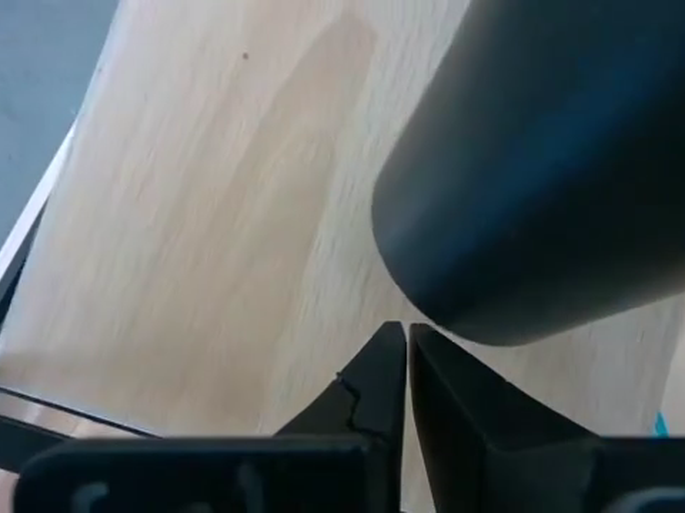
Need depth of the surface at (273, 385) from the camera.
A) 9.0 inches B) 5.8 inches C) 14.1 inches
B) 5.8 inches
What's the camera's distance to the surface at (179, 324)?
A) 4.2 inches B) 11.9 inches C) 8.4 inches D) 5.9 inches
D) 5.9 inches
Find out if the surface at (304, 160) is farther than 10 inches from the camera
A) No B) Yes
A) No
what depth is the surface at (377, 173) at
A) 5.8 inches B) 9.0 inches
A) 5.8 inches
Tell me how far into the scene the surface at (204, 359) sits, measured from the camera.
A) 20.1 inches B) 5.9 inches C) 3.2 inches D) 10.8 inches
B) 5.9 inches
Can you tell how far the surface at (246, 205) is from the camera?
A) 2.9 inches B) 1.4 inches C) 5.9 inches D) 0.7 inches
C) 5.9 inches
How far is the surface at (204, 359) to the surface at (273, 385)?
0.9 inches
